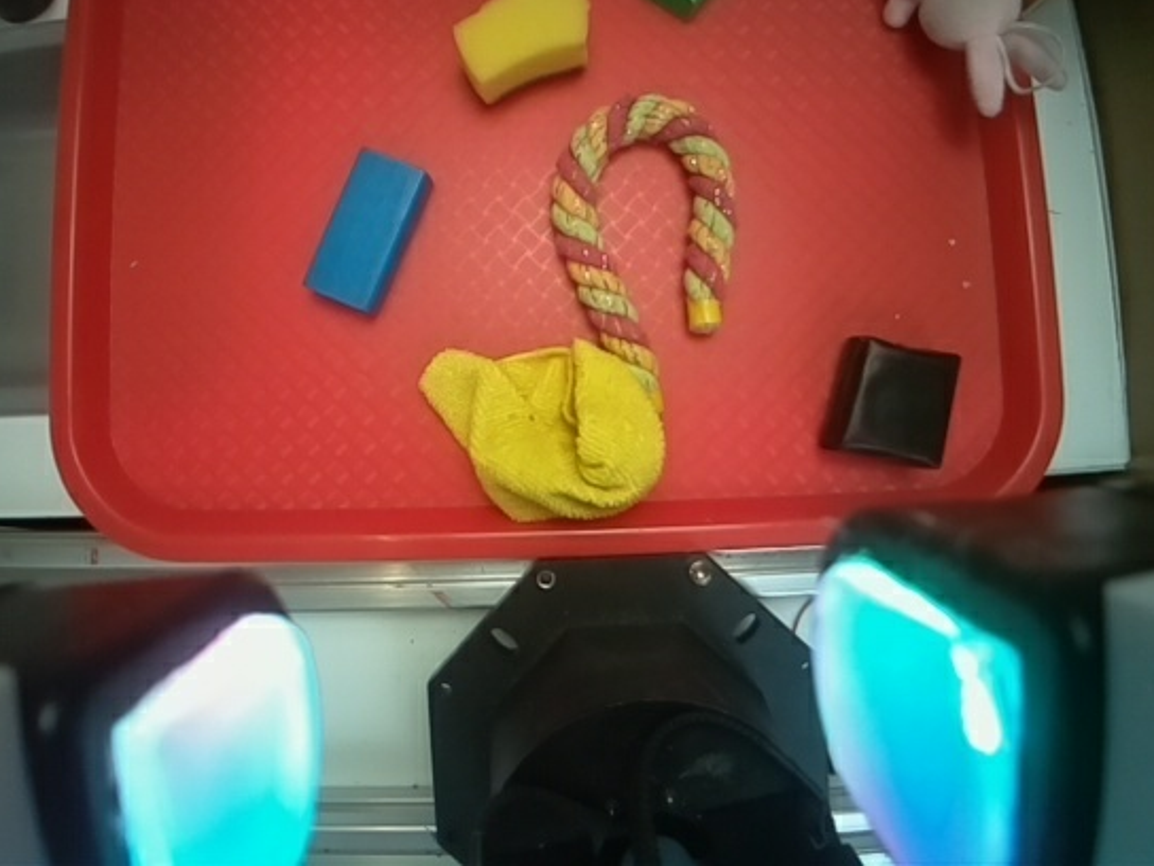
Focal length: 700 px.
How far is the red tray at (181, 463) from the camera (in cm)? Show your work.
Actual size ≈ 40.2 cm
Opposite edges: (58, 203), (1042, 203)
Size in pixels = 1042 - 58 = 984 px
Distance = focal length * actual size / size in pixels = 700 * 40.2 / 984 = 28.6 cm
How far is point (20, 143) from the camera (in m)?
0.29
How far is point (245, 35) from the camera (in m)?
0.29
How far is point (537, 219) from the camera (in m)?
0.28
